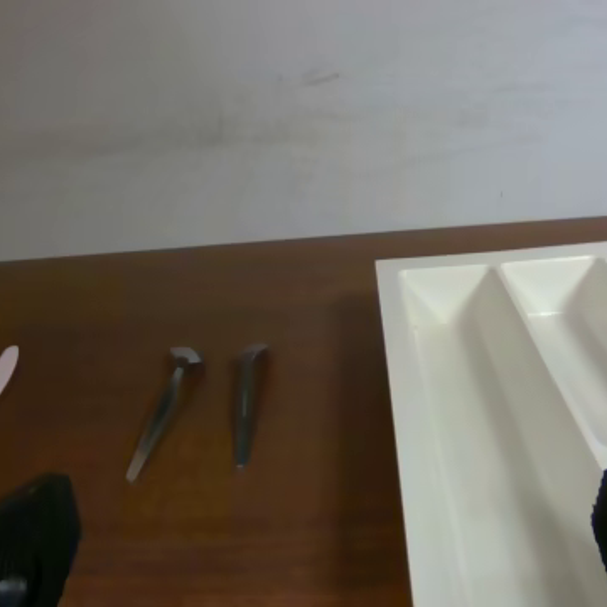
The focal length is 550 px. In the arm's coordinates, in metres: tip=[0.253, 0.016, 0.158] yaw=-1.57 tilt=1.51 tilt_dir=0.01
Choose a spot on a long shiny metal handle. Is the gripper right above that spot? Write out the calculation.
Long shiny metal handle: at (161, 415)
Where the gripper would land: below the image
Gap right in the image ≈ -0.138 m
Gap up in the image ≈ 0.219 m
Image right, in the arm's axes = (cos(yaw), sin(yaw)) = (cos(-1.57), sin(-1.57)) = (0.001, -1.000)
Image up, in the arm's axes = (-sin(yaw), cos(yaw)) = (1.000, 0.001)
Move = gap right · image right + gap up · image up = -0.138 · (0.001, -1.000) + 0.219 · (1.000, 0.001) = (0.219, 0.138) m
Target = tip + move = (0.253, 0.016) + (0.219, 0.138) = (0.472, 0.154) m
Distance to move = √(0.219² + 0.138²) = 0.259 m
Lined up (within 0.02 m)? 0.259 ≥ 0.02, so no
